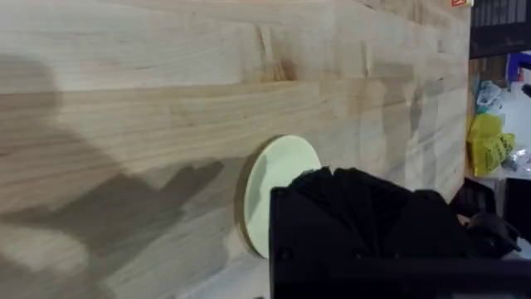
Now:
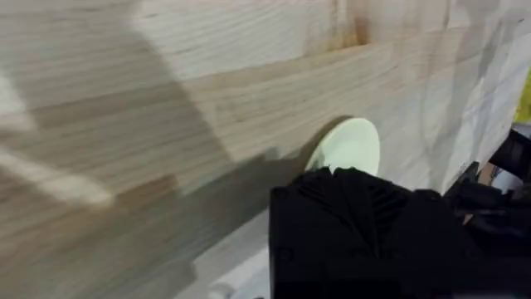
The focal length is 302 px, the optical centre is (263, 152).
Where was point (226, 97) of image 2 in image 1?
[177, 105]
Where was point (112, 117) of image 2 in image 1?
[89, 106]
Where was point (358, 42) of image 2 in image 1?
[286, 78]
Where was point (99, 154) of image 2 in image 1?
[78, 133]
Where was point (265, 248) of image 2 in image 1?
[221, 246]
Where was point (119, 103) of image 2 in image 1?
[95, 97]
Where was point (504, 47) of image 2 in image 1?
[431, 99]
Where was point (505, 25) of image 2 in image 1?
[426, 81]
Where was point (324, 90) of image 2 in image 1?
[262, 112]
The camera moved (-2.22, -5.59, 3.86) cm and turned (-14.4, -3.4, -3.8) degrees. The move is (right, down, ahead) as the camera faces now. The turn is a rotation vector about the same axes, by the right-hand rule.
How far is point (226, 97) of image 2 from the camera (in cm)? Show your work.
In image 1: (177, 105)
Lens distortion: small
With the camera's turn undone = (177, 105) rotated by (14.4, 3.4, 3.8) degrees = (196, 18)
Disparity in y = 18 - 97 = -79 px
Pixels from centre = 18 - 152 = -134 px
Depth = (focal length * move down - pixels from centre * move ahead) / disparity = (302 * (-5.59) - (-134) * 3.86) / (-79) = (-1688.18 - (-517.24)) / (-79) = -1170.94 / (-79) = 14.8 cm
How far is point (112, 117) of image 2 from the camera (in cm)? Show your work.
In image 1: (89, 106)
Lens distortion: small
With the camera's turn undone = (89, 106) rotated by (14.4, 3.4, 3.8) degrees = (106, 15)
Disparity in y = 15 - 117 = -102 px
Pixels from centre = 15 - 152 = -137 px
Depth = (focal length * move down - pixels from centre * move ahead) / disparity = (302 * (-5.59) - (-137) * 3.86) / (-102) = (-1688.18 - (-528.82)) / (-102) = -1159.36 / (-102) = 11.4 cm
